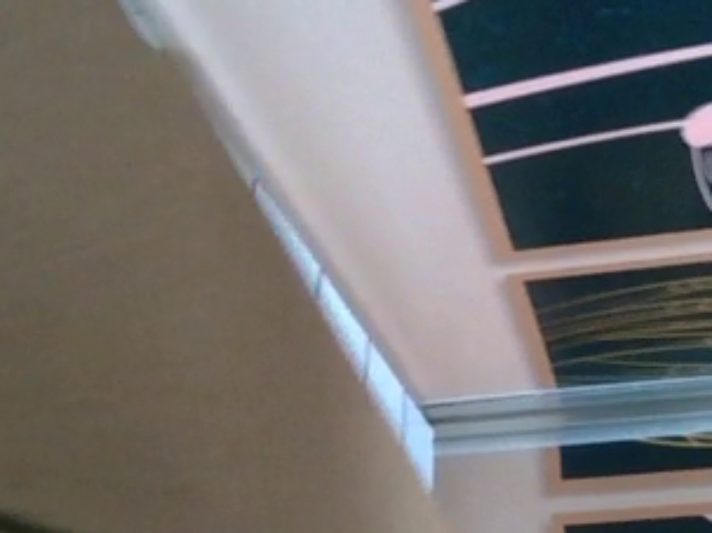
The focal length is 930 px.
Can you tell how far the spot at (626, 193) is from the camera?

58.2 centimetres

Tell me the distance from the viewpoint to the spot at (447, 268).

67.4 centimetres

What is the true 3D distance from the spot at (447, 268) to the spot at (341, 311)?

9.3 centimetres

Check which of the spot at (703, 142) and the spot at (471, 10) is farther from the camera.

the spot at (703, 142)

